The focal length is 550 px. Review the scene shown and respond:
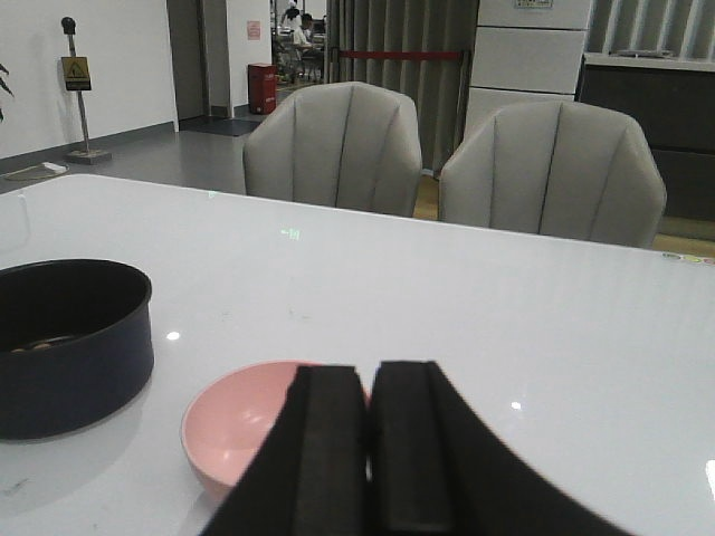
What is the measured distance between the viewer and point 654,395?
520 millimetres

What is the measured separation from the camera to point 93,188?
3.464 ft

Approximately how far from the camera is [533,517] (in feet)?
0.22

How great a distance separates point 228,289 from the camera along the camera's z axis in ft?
2.25

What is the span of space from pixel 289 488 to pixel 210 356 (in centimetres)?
49.8

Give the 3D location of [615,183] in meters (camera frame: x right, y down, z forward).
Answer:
(0.571, -0.157, 1.214)

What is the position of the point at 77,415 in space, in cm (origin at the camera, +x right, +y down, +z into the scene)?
(-21.9, 12.7, 43.9)

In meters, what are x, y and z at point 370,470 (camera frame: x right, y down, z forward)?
(0.003, 0.037, 0.094)

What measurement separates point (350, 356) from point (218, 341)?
139 millimetres

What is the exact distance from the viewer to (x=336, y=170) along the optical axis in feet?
4.92

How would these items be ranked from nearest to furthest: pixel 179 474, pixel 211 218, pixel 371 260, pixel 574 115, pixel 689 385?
pixel 179 474 → pixel 689 385 → pixel 371 260 → pixel 211 218 → pixel 574 115

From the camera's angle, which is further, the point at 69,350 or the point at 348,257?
the point at 348,257

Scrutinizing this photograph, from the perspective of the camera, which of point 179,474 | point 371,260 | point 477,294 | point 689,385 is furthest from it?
point 371,260

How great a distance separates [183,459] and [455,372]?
26.2 cm

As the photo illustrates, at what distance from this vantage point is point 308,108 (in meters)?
1.47

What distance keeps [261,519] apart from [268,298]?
0.61m

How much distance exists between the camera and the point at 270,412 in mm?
440

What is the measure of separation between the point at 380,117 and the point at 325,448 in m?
1.39

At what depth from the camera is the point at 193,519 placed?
374mm

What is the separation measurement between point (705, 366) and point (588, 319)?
124mm

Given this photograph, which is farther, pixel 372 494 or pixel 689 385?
pixel 689 385

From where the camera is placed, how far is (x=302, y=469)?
0.266 feet

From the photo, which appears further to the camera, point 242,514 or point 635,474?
point 635,474
